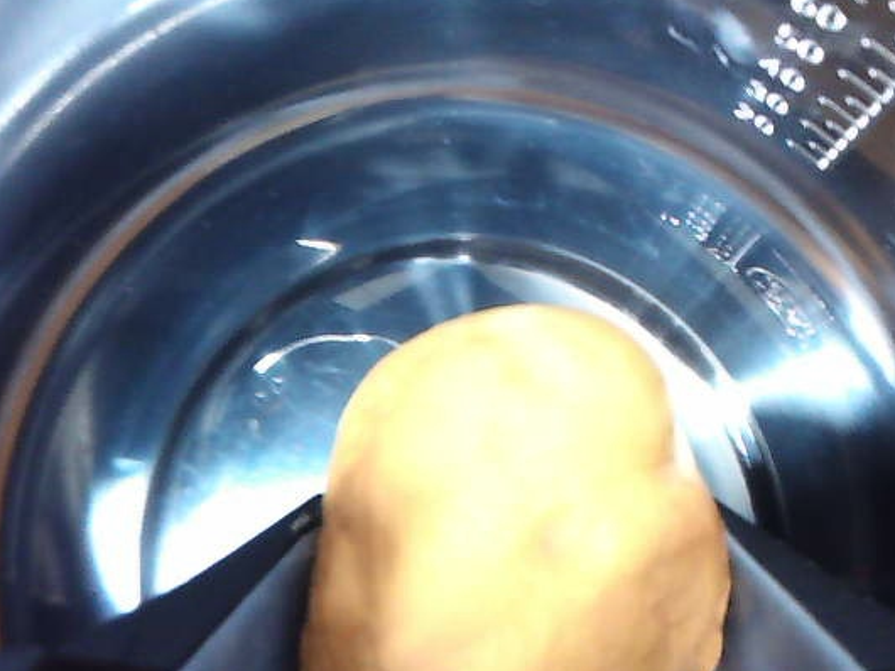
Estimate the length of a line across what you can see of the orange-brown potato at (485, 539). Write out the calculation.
Physical size ≈ 5.7 cm
Opposite edges: (318, 539), (725, 539)
Size in pixels = 725 - 318 = 407 px
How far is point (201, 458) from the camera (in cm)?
16.0
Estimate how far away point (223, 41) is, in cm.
10.9
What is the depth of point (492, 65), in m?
0.119
